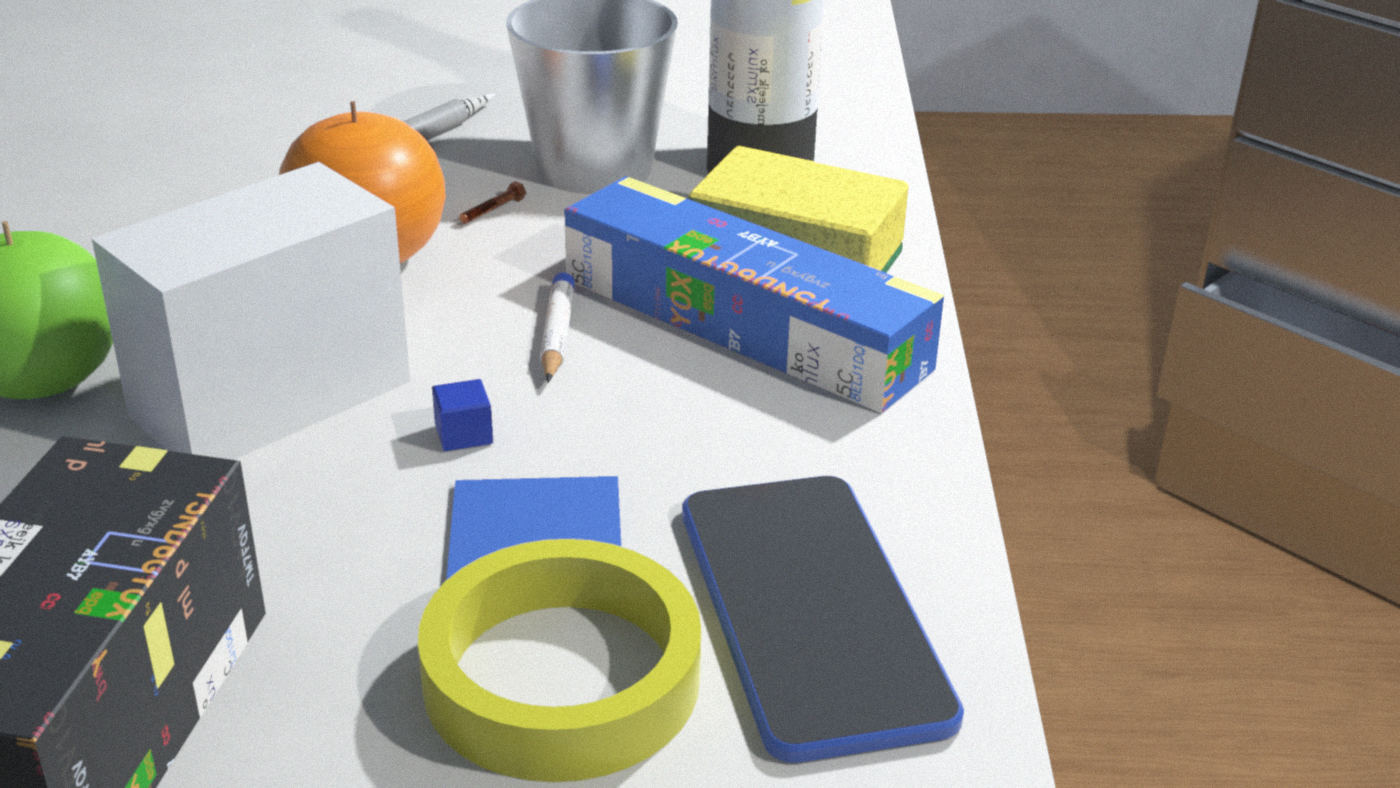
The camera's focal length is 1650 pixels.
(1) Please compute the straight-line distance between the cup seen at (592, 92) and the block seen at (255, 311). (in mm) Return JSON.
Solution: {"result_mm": 255}
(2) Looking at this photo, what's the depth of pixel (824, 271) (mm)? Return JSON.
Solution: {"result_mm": 743}
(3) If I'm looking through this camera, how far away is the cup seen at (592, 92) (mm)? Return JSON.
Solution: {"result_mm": 848}
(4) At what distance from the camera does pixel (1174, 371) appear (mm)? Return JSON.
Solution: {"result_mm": 1820}
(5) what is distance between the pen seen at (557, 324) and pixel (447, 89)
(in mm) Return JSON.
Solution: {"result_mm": 303}
